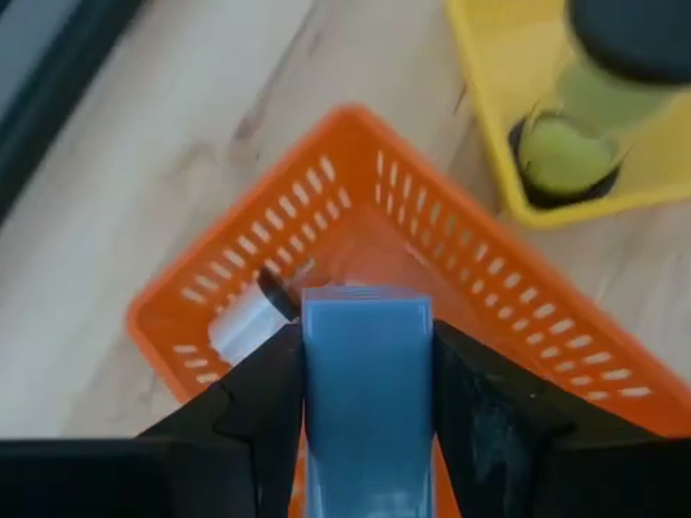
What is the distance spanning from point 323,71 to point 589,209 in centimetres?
14.7

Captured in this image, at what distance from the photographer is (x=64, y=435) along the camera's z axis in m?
0.210

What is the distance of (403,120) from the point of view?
22.3 cm

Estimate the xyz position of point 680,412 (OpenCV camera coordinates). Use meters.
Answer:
(0.093, 0.043, 0.132)

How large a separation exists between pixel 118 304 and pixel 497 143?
18.3 cm

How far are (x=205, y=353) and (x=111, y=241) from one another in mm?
94

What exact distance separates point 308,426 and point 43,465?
0.067 meters

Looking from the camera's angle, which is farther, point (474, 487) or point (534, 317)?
point (534, 317)

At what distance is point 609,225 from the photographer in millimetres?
198

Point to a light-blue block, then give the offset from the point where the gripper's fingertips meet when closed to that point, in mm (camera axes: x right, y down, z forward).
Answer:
(364, 377), offset (-1, 4, -15)

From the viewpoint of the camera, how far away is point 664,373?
13.1cm

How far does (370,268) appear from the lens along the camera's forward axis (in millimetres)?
206

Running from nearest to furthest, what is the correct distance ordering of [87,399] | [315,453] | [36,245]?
1. [315,453]
2. [87,399]
3. [36,245]

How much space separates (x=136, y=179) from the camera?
23.6cm

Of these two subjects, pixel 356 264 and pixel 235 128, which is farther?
pixel 235 128

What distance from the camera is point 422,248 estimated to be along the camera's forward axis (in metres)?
0.199

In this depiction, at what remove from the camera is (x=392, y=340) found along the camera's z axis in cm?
9.6

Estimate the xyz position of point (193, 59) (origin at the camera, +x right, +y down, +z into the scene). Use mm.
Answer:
(-82, -107, 248)
